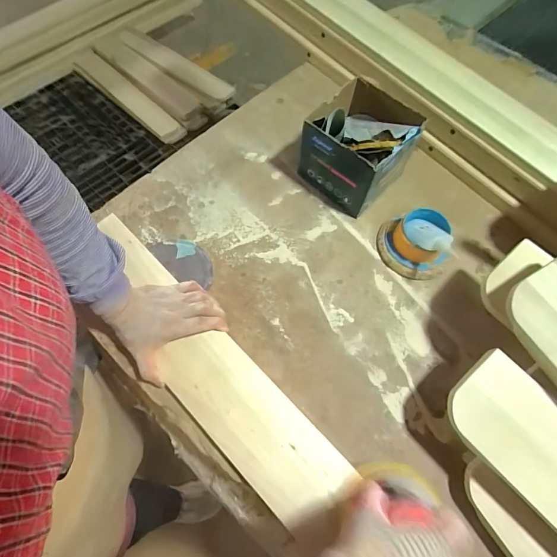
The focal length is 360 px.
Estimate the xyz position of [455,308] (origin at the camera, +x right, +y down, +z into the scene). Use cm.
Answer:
(25.8, 4.4, 53.2)

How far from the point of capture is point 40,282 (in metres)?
0.21

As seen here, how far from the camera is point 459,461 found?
17.70 inches

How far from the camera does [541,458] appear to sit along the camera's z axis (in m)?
0.39

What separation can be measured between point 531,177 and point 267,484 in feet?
1.89

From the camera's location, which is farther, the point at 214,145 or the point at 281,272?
the point at 214,145

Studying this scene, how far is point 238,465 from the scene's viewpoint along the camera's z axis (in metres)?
0.44

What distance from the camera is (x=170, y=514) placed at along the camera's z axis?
94.9 centimetres

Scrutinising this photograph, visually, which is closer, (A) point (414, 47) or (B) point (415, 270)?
(B) point (415, 270)

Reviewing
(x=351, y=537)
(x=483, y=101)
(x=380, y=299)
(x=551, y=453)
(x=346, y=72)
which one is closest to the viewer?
(x=351, y=537)

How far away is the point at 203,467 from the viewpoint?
498 millimetres

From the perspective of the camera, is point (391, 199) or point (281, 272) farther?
point (391, 199)

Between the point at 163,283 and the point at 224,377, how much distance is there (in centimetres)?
15.8

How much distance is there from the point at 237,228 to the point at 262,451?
0.32 meters

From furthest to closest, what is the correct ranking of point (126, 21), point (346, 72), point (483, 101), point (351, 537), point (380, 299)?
1. point (126, 21)
2. point (346, 72)
3. point (483, 101)
4. point (380, 299)
5. point (351, 537)

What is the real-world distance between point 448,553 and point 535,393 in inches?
7.70

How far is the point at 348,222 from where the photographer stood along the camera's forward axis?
1.928ft

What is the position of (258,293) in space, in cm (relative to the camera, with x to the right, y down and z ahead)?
(-3.0, 2.1, 53.4)

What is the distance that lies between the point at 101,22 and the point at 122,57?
10.36 inches

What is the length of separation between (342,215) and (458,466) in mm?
382

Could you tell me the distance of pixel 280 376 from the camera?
1.581 ft

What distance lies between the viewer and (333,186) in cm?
57.7

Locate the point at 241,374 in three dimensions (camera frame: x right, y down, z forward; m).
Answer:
(-0.047, 0.124, 0.466)
